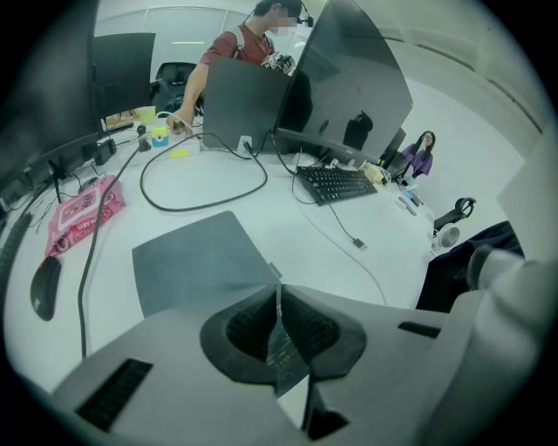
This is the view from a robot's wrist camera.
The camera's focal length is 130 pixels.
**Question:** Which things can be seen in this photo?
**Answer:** Monitors, a keyboard, a mouse, cables, a pink package, a dark grey flat item, a chair, two people and a gripper are visible.

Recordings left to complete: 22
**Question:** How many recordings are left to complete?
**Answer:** There are 22 recordings left to complete.

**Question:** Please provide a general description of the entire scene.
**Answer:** The photo shows a white desk in an office-like room, with monitors, a black keyboard, a mouse, cables, a dark grey flat item and a pink package on it. A person in a reddish shirt reaches toward the far side of the desk, and another person in purple is visible in the background. The jaws of a gripper appear at the bottom of the view.

**Question:** how far away is the spot at pixel x=371, y=172 from the camera in this shot
[centimeters] Return JSON.
**Answer:** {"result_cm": 66.5}

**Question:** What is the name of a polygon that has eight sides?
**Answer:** An octagon.

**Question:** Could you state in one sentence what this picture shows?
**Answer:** The picture shows a wide-angle view from a gripper over a cluttered white desk with computer equipment, while a person in a reddish shirt reaches across the far side.

